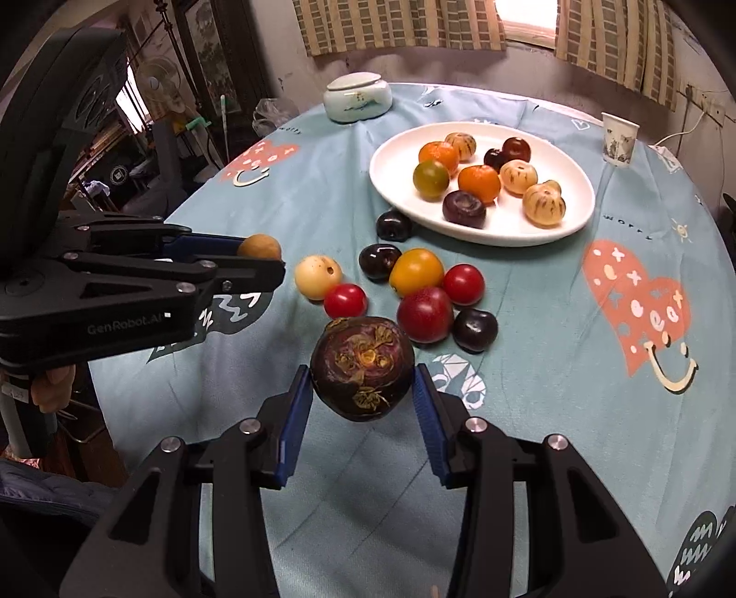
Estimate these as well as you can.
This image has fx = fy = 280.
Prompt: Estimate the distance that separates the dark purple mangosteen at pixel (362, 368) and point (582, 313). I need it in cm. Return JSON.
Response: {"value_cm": 19.2}

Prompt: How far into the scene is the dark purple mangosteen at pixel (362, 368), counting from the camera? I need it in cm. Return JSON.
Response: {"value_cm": 10.6}

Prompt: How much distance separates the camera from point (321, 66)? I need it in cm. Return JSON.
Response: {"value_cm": 105.6}

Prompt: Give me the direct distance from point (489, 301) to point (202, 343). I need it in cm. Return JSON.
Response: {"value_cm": 25.1}

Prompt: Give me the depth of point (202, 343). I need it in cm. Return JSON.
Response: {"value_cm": 23.0}

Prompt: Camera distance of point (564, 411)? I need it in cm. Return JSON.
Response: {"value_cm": 14.7}

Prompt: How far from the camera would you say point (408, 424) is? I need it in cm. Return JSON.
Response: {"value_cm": 16.7}

